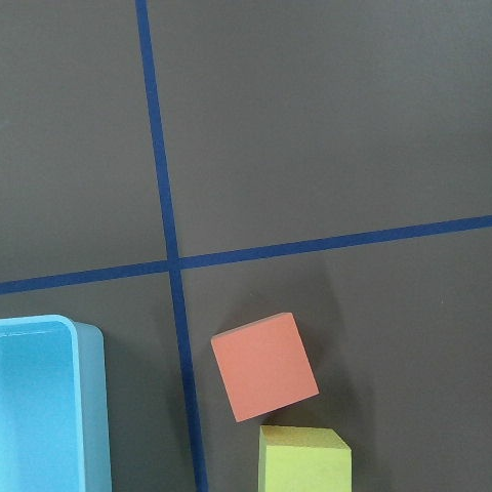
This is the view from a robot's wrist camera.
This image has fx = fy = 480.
<question>Let's figure out how wide the orange cube located at 262,363 is.
a: 61 mm
b: 14 mm
c: 6 mm
d: 29 mm</question>
<answer>a</answer>
<question>What's the camera's distance to the orange cube located at 262,363?
a: 207 mm
b: 343 mm</question>
<answer>b</answer>
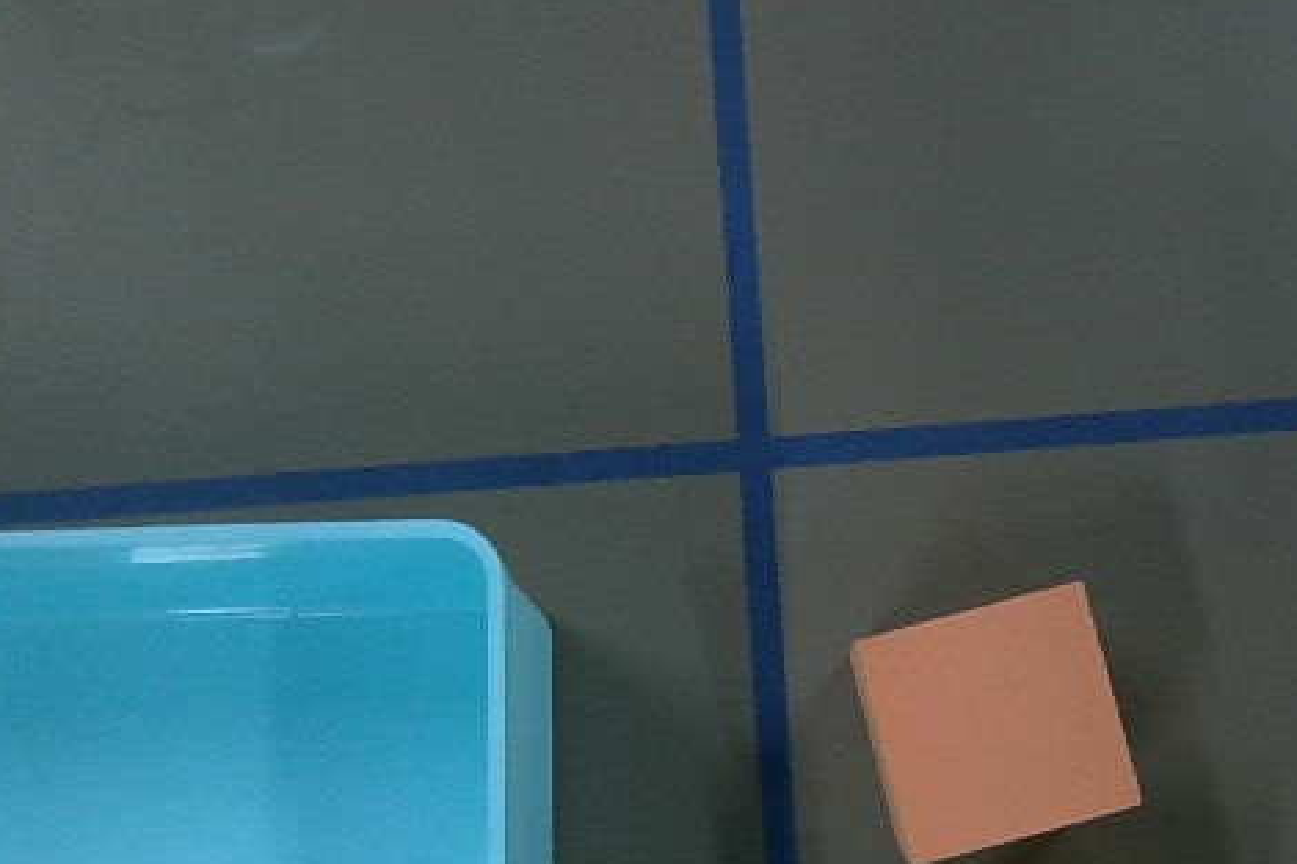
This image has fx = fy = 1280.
<question>What's the camera's distance to the orange cube located at 986,702?
a: 538 mm
b: 134 mm
c: 213 mm
d: 339 mm</question>
<answer>d</answer>
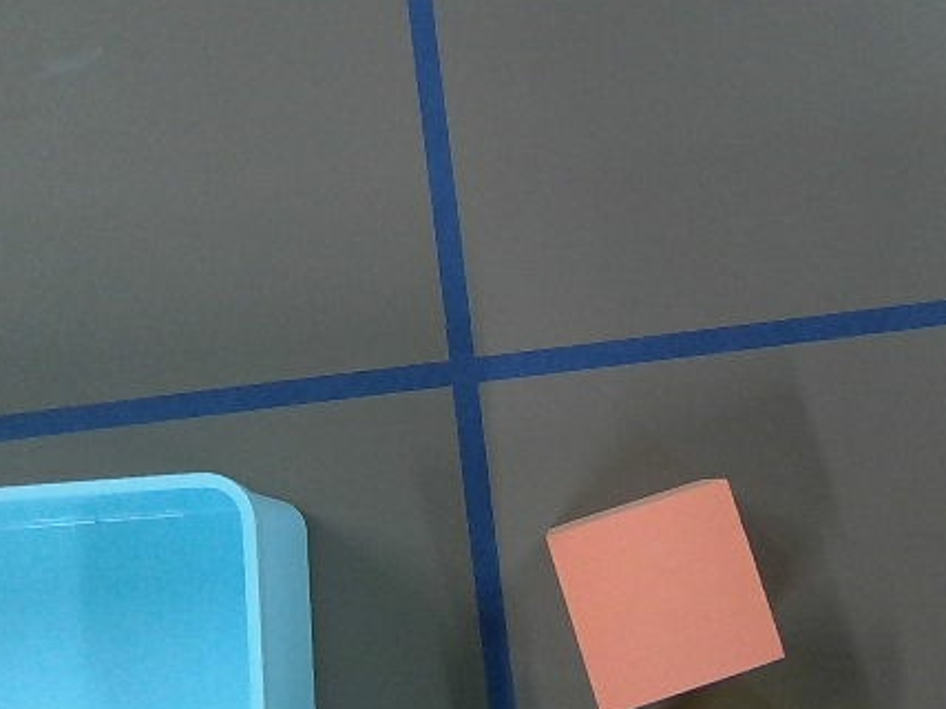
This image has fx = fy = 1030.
<question>What's the camera's distance to the orange cube located at 670,612?
a: 335 mm
b: 703 mm</question>
<answer>a</answer>
